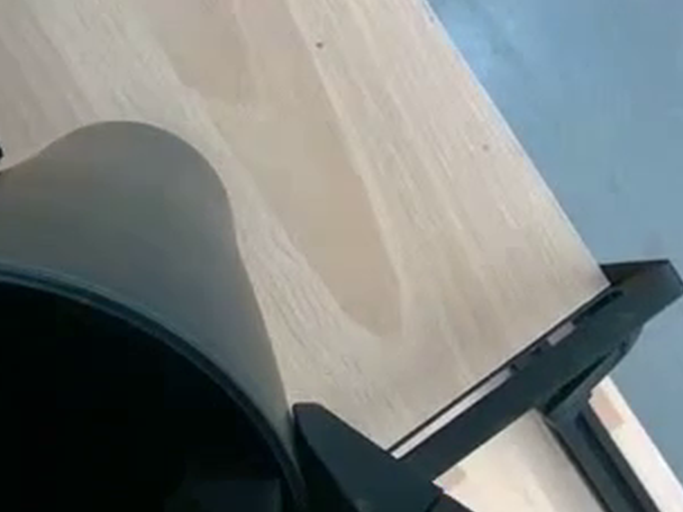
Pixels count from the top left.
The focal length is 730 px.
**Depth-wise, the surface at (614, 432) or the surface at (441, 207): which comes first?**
The surface at (441, 207).

